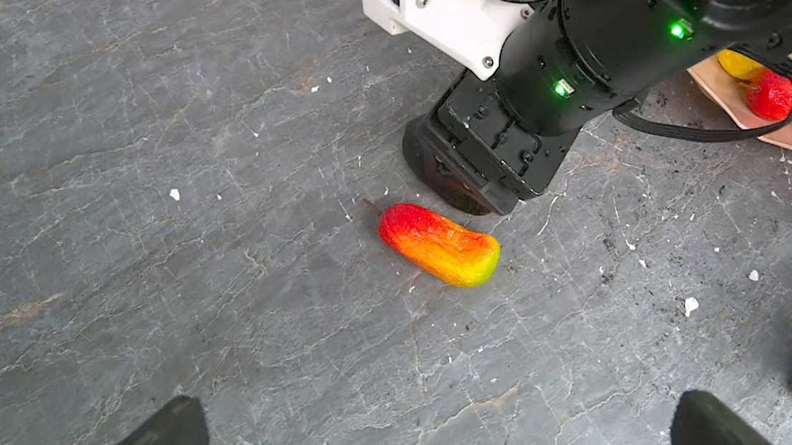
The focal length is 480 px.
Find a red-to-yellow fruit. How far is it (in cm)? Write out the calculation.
Location: (458, 254)
Edges: (380, 222), (493, 270)
Span in the image = √((493 - 380)² + (270 - 222)²) = 123 px
Actual span ≈ 8.1 cm
Depth = focal length · actual span / span in the image = 480 · 8.1 / 123 = 31.6 cm
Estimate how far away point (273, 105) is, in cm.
40.1
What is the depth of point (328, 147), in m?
0.383
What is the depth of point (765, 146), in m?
0.376
